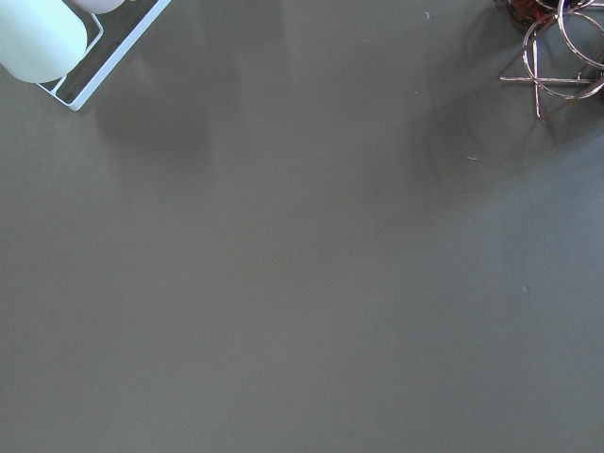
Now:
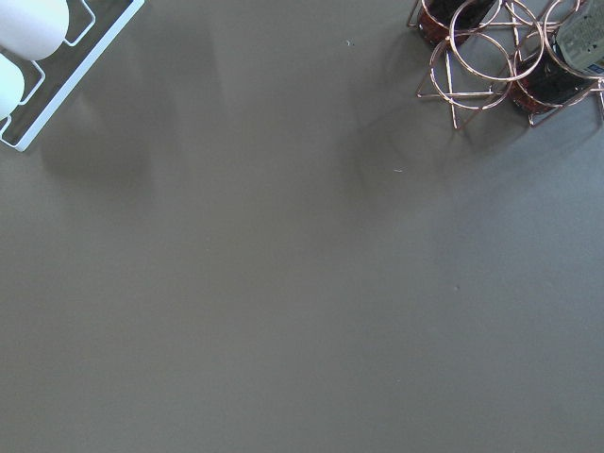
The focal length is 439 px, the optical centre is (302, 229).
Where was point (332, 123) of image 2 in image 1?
[405, 102]
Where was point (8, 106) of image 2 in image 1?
[71, 61]
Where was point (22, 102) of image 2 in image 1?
[81, 57]
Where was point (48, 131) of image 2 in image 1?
[104, 91]
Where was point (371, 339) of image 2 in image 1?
[431, 335]
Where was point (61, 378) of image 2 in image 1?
[109, 350]
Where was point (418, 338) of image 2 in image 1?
[481, 338]
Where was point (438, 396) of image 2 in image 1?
[497, 400]
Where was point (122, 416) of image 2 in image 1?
[169, 393]
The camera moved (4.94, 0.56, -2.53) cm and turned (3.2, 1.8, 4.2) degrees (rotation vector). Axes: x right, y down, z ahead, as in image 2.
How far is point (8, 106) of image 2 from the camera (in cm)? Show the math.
Same point in image 1: (71, 61)
Lens distortion: small
With the camera's turn undone = (71, 61) rotated by (-3.2, -1.8, -4.2) degrees = (47, 104)
Shift in x = 47 − 8 = 39 px
Pixels from centre = 47 − 302 = -255 px
Depth = (focal length × move right − pixels from centre × move ahead) ÷ shift = (439 × 4.94 − (-255) × (-2.53)) ÷ 39 = (2168.66 − 645.15) ÷ 39 = 1523.51 ÷ 39 = 39.1 cm
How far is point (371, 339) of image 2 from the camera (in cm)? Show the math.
Same point in image 1: (431, 335)
Lens distortion: small
With the camera's turn undone = (431, 335) rotated by (-3.2, -1.8, -4.2) degrees = (426, 351)
Shift in x = 426 − 371 = 55 px
Pixels from centre = 426 − 302 = 124 px
Depth = (focal length × move right − pixels from centre × move ahead) ÷ shift = (439 × 4.94 − 124 × (-2.53)) ÷ 55 = (2168.66 − (-313.72)) ÷ 55 = 2482.38 ÷ 55 = 45.1 cm
